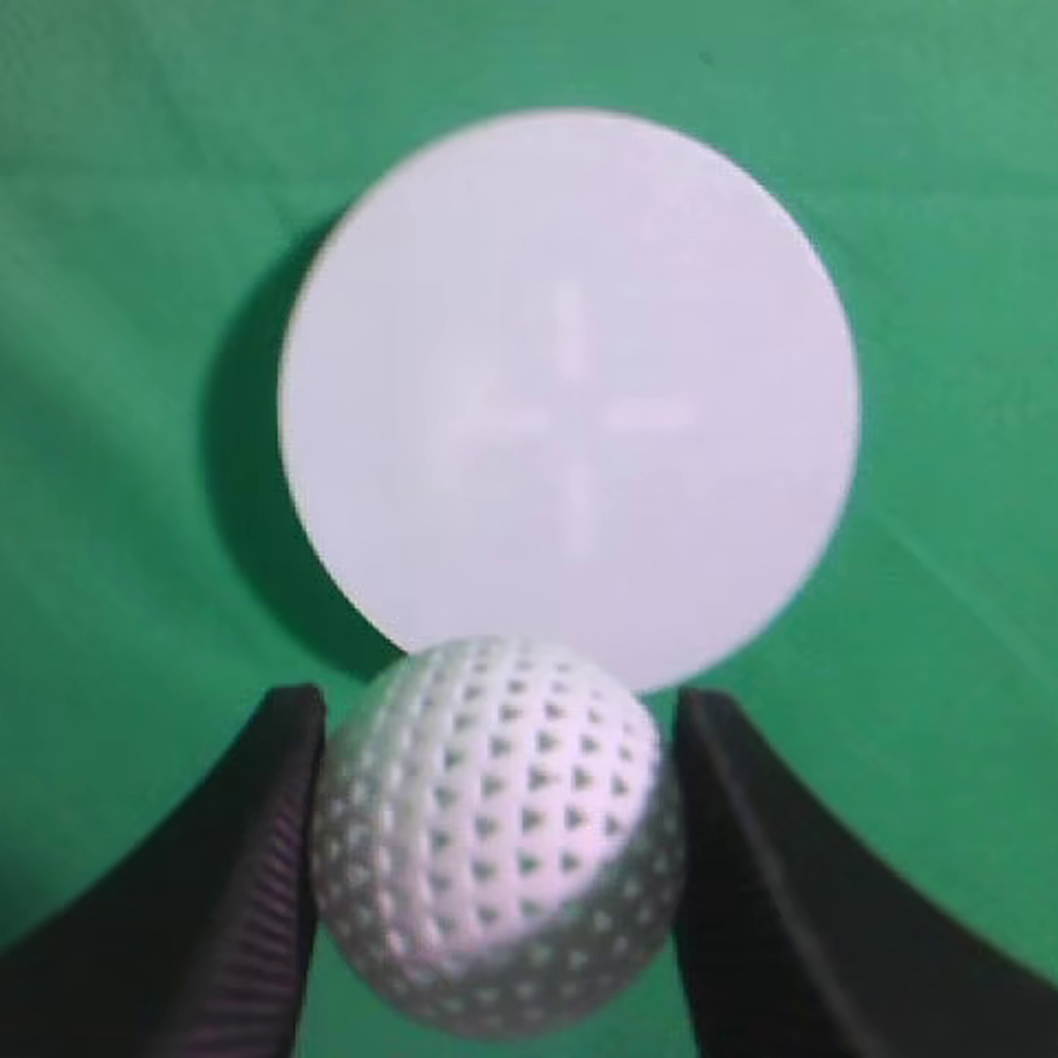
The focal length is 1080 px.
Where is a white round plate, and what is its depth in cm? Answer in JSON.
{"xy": [571, 380], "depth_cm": 22.3}
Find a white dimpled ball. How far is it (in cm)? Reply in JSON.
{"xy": [499, 827], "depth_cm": 9.4}
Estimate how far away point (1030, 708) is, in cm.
22.8
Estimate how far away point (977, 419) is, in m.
0.224
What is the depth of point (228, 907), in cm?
7.6
